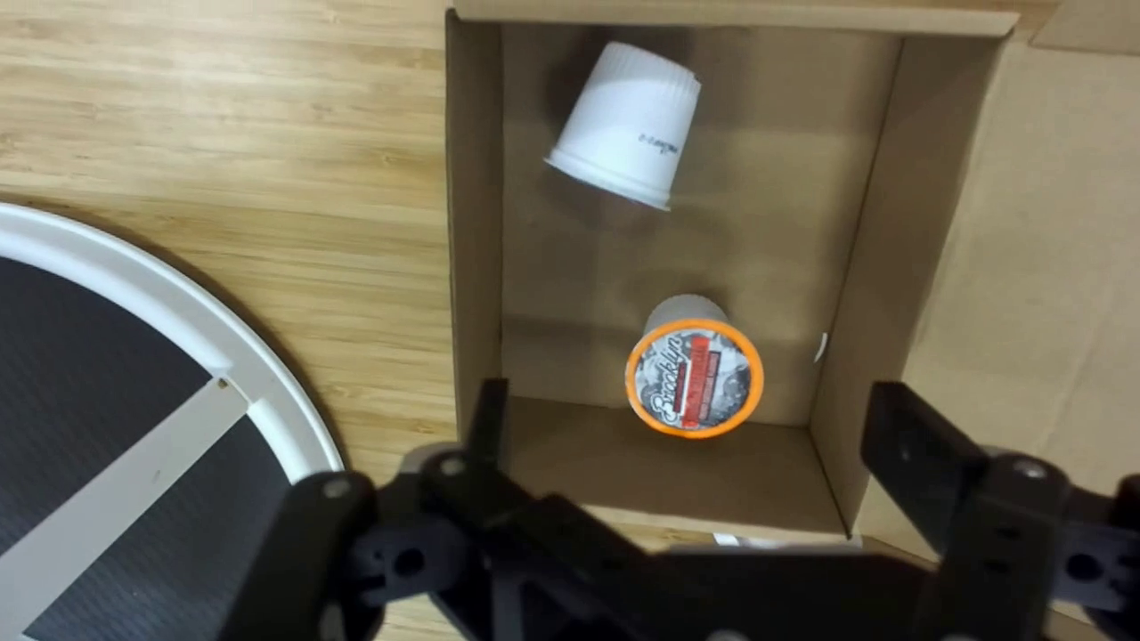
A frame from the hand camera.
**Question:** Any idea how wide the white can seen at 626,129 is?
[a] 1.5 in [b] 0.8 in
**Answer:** [a]

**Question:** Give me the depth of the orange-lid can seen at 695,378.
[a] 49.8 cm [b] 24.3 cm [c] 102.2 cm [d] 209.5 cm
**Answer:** [b]

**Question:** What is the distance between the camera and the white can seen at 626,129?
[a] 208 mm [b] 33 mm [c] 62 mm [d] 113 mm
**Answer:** [a]

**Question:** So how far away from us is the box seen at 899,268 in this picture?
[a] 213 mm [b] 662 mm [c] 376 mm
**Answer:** [a]

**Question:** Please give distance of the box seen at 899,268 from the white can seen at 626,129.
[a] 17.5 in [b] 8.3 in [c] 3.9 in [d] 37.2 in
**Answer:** [c]

